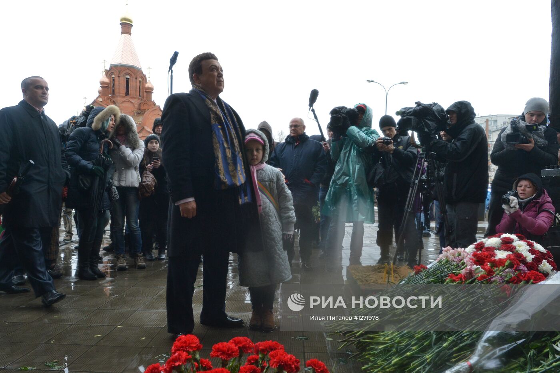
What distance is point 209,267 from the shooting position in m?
3.42

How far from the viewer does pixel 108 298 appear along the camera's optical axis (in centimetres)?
430

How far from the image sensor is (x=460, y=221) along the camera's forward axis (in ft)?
14.7

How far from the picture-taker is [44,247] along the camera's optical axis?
15.4 ft

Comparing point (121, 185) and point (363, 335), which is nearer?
point (363, 335)

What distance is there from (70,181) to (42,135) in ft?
3.09

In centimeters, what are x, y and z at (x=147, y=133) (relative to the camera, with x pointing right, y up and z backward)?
(-1694, 677, -5603)

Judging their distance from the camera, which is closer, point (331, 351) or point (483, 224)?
point (331, 351)

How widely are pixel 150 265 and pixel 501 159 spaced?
469 centimetres

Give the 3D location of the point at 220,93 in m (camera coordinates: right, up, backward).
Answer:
(-0.46, 0.72, -3.36)

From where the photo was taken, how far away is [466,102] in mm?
4656

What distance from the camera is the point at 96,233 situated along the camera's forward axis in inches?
213

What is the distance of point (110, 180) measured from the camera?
218 inches

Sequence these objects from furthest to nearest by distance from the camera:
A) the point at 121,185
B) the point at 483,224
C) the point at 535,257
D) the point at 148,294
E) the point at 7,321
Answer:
the point at 483,224 → the point at 121,185 → the point at 148,294 → the point at 7,321 → the point at 535,257

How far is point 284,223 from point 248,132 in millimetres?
811

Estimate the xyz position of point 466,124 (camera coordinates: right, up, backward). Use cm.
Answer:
(198, 66, -465)

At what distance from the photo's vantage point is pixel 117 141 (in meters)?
5.68

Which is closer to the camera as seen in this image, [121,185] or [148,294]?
[148,294]

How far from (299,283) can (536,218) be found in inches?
99.3

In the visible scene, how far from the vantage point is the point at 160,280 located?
5137 mm

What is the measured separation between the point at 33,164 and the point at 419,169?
402 cm

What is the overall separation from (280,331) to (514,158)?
3.41 m

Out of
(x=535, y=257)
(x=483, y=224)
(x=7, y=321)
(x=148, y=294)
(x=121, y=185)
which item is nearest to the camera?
(x=535, y=257)
